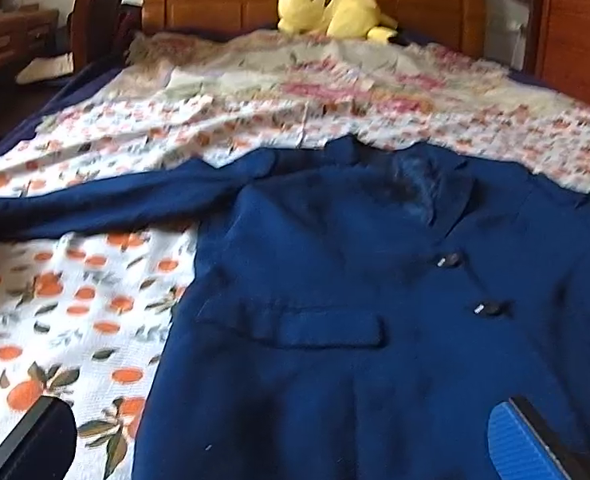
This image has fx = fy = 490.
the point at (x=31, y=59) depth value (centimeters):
166
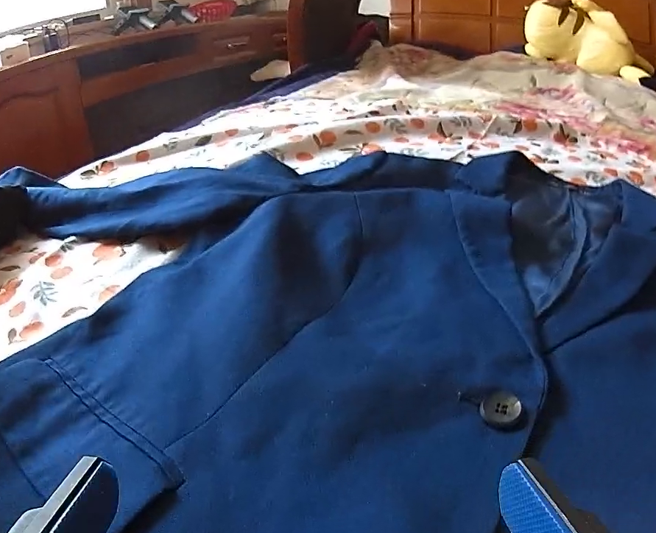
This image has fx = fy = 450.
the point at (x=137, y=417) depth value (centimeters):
17
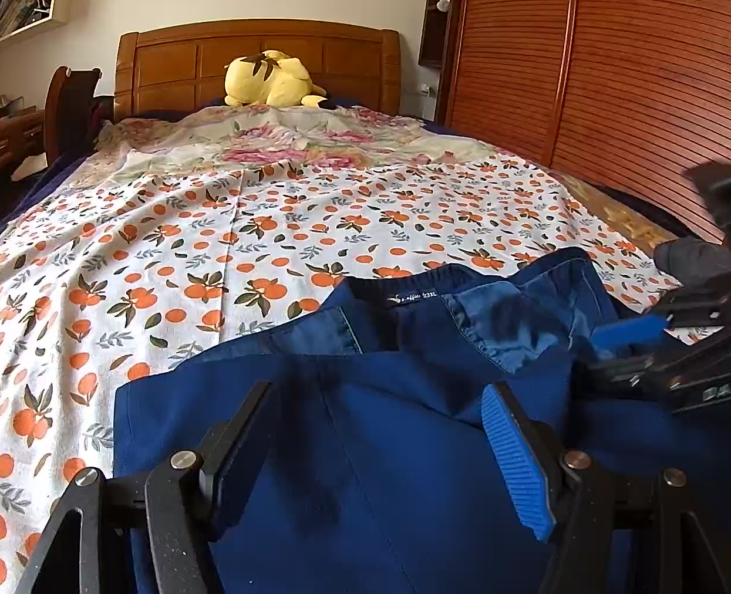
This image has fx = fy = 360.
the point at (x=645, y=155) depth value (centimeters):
70
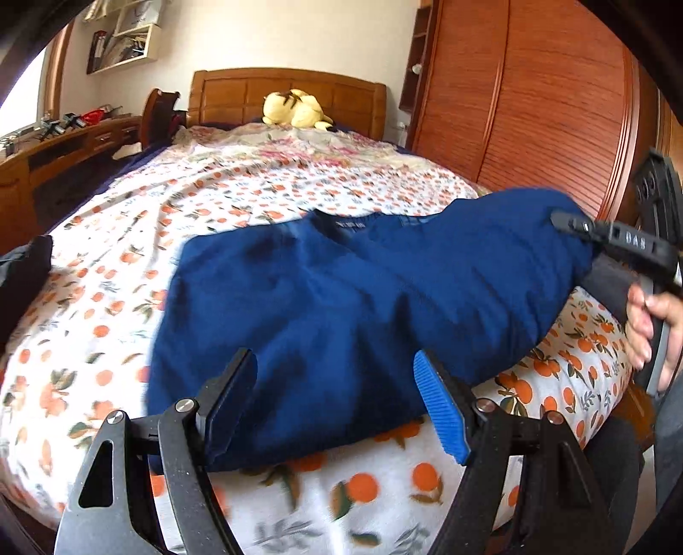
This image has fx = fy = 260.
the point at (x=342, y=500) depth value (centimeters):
12
